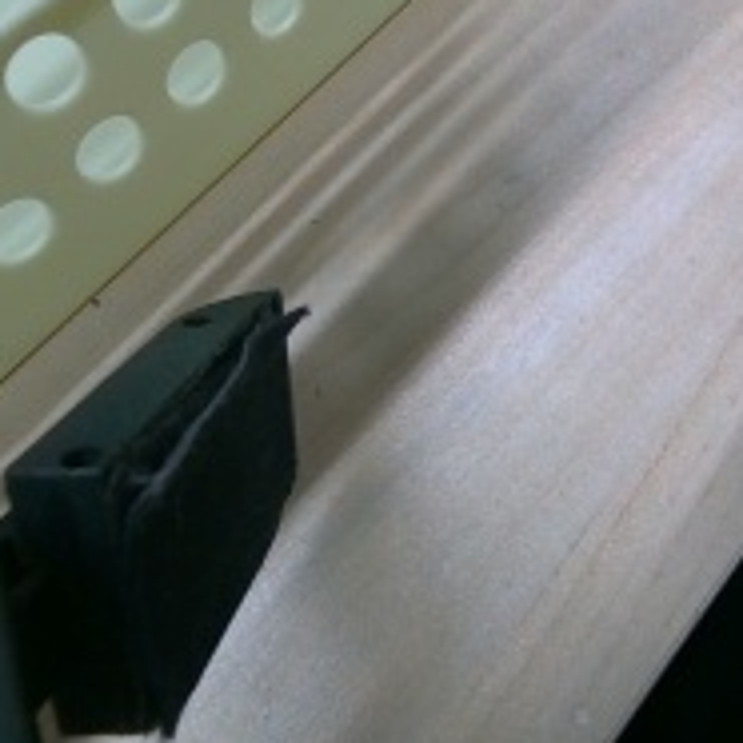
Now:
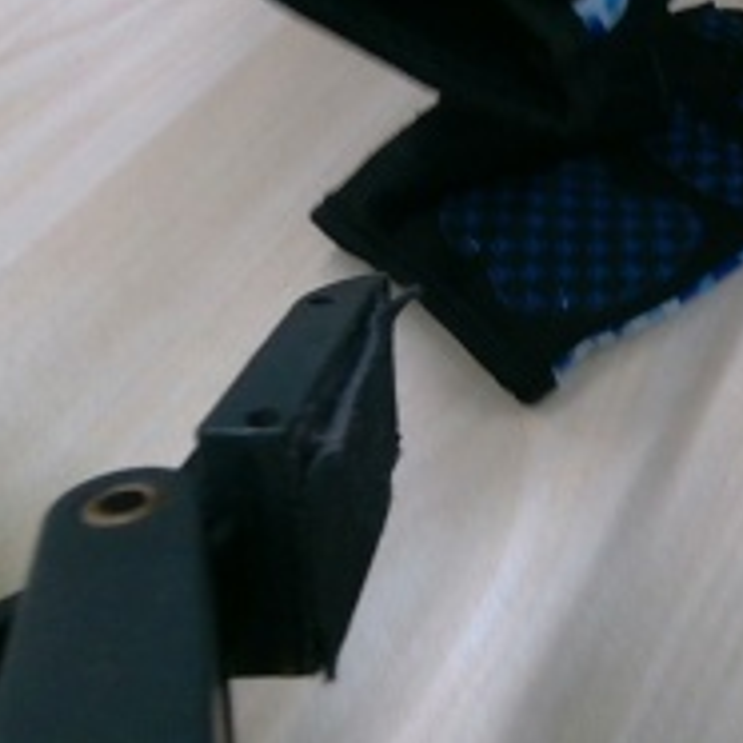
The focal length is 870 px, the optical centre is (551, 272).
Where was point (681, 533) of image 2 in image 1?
out of view
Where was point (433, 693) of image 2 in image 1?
out of view
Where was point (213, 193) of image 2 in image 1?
out of view
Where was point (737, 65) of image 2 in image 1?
out of view
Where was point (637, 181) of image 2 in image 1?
out of view
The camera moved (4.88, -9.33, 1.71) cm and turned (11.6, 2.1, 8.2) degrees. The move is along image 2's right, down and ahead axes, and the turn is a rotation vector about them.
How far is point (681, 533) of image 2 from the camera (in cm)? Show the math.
Same point in image 1: out of view, so can't triangulate
Depth ≈ 15.5 cm
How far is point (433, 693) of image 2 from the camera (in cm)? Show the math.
Same point in image 1: out of view, so can't triangulate
Depth ≈ 14.2 cm
